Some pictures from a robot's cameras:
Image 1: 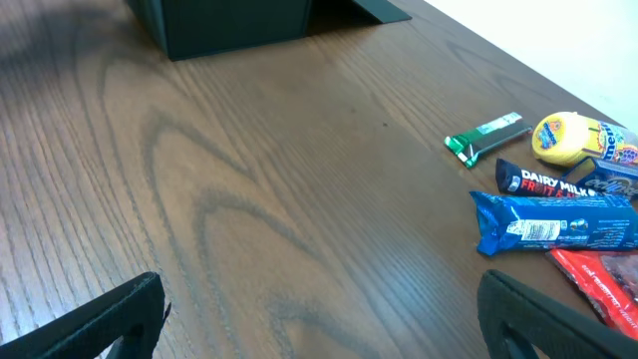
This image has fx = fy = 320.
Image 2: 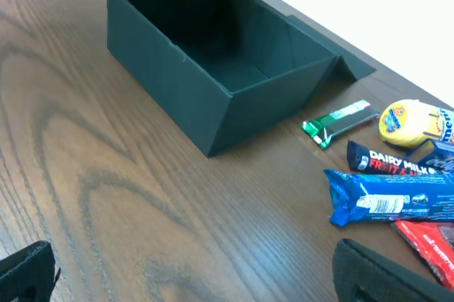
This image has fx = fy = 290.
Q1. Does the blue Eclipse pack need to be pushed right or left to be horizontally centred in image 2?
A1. left

